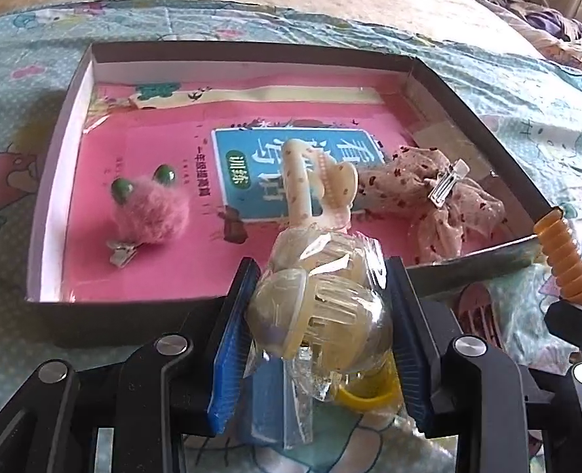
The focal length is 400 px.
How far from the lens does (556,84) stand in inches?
19.64

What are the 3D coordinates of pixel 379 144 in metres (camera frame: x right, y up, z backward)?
(0.068, 0.070, -0.300)

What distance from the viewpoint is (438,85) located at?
1.080 ft

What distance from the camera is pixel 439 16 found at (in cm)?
60.3

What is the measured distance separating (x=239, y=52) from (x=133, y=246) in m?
0.195

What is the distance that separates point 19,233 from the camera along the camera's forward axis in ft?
0.631

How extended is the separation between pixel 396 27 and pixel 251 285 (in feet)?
1.734

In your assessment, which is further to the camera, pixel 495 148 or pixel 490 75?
pixel 490 75

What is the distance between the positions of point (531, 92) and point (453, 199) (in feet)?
1.171

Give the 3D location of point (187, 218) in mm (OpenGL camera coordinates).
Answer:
(-54, 9, -205)

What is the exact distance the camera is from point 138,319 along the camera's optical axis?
0.154m

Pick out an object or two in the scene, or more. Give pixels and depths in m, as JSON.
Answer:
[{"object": "dark box", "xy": [110, 320], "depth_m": 0.151}, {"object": "floral bow clip", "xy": [442, 200], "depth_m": 0.233}, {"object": "pink fluffy clip", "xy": [153, 208], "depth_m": 0.187}]

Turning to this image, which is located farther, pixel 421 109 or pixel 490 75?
pixel 490 75

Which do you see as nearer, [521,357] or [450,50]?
[521,357]

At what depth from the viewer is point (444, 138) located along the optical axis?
29.9 centimetres

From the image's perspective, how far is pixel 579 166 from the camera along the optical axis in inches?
13.81

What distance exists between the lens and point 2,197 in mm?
202

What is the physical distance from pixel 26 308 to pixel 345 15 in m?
0.516
